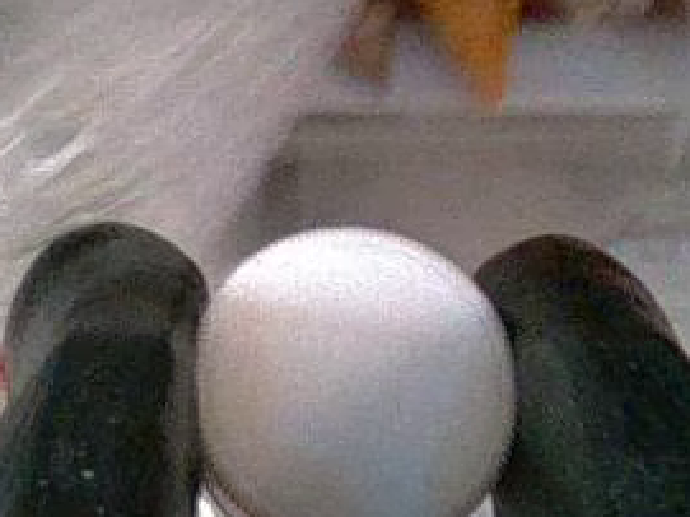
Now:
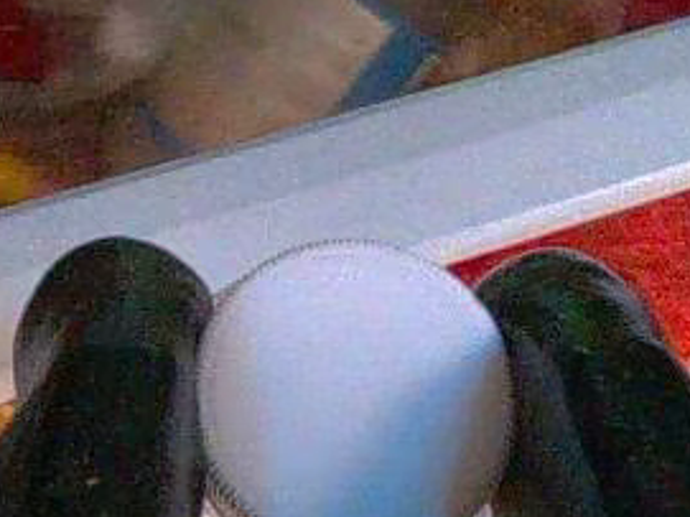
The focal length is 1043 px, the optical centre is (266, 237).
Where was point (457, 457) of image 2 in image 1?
moved
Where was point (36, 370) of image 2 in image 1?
on the gripper
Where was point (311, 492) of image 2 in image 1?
moved
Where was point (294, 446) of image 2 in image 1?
moved
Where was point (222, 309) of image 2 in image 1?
moved
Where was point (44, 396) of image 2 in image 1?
on the gripper
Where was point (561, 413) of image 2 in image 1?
on the gripper
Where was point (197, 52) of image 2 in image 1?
out of view
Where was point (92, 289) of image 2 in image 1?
on the gripper
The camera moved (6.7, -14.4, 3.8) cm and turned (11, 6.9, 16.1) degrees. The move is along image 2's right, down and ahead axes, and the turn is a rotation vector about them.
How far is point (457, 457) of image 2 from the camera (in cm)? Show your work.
Match in image 1: it moved, so can't triangulate
Depth by eye ≈ 8.4 cm
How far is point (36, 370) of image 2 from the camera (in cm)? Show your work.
Match in image 1: it moves with the camera, so can't triangulate
Depth by eye ≈ 8.5 cm
